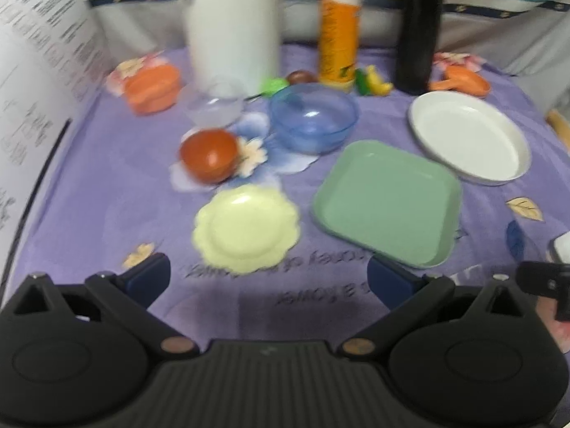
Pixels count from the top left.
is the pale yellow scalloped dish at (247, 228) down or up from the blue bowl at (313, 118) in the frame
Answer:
Down.
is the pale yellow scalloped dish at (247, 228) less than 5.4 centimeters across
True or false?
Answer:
False.
